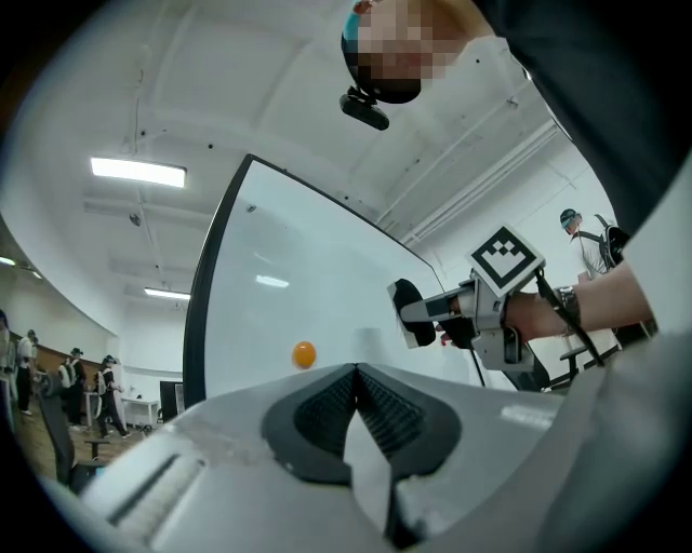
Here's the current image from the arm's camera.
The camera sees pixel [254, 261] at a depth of 20.3 centimeters.
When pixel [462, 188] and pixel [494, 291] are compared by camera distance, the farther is pixel [462, 188].
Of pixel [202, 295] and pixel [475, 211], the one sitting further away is pixel [475, 211].
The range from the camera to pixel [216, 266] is 16.1 centimeters.
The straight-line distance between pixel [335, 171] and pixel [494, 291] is 275.8 centimeters.
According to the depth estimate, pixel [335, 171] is 227.3 centimeters from the camera.
